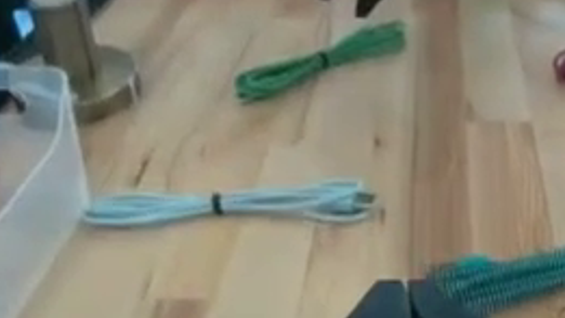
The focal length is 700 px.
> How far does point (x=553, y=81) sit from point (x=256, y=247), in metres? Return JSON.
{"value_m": 0.265}
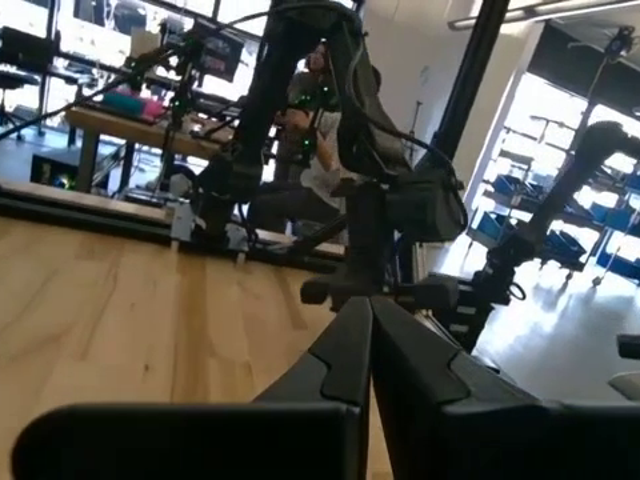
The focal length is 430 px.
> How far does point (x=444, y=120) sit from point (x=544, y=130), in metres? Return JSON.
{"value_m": 4.603}
